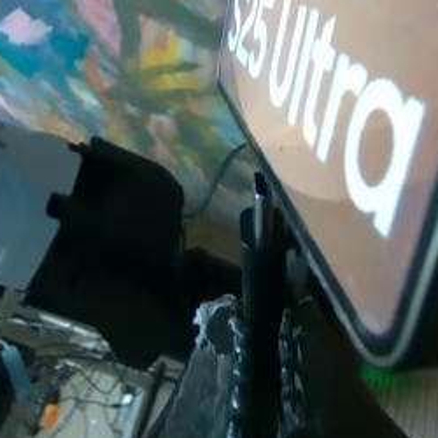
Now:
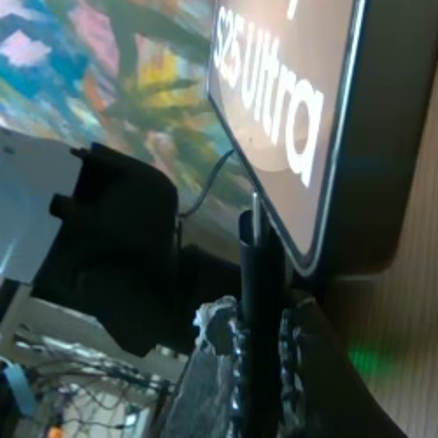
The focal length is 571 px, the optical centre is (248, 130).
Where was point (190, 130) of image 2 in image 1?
[192, 114]
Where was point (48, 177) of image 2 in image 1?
[44, 174]
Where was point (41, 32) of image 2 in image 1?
[41, 10]
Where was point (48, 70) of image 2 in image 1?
[48, 50]
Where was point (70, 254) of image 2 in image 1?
[66, 262]
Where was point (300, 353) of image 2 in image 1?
on the gripper
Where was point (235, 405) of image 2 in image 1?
on the gripper
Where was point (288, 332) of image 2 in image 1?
on the gripper
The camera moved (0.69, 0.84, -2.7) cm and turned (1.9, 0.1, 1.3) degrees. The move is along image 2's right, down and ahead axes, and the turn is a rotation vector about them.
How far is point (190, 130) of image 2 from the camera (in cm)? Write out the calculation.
Same point in image 1: (192, 114)
Lens distortion: small
Without the rotation = (192, 114) rotated by (-1.9, -0.1, -1.3) degrees = (191, 134)
Disparity in y = 134 - 130 = 4 px, too small to triangulate
Depth by eye ≈ 132.4 cm
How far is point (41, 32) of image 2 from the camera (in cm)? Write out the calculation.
Same point in image 1: (41, 10)
Lens distortion: small
Without the rotation = (41, 10) rotated by (-1.9, -0.1, -1.3) degrees = (39, 34)
Disparity in x = 39 - 41 = -2 px, too small to triangulate
Depth by eye ≈ 117.6 cm
